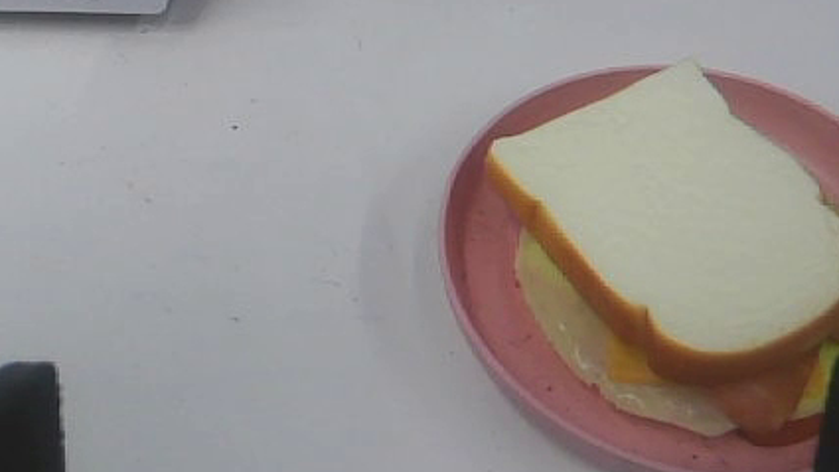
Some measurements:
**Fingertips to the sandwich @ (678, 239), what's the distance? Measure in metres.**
0.269 m

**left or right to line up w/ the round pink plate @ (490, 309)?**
Right

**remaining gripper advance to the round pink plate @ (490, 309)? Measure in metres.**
0.264 m

